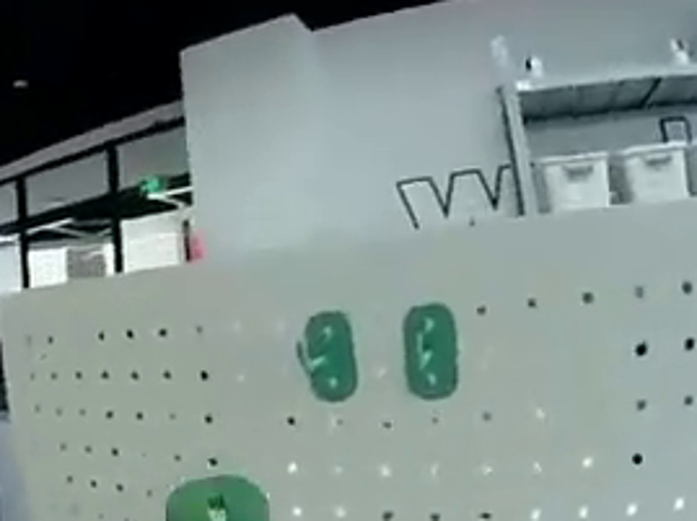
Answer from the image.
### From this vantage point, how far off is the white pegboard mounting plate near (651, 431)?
22.4 cm or so.

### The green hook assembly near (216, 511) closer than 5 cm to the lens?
No

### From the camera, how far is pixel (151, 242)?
It's about 380.3 cm away.

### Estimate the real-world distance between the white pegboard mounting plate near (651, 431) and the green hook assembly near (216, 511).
Around 20.8 cm, point to point.

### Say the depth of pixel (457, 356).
Maybe 25.4 cm.

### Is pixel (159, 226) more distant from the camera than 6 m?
No

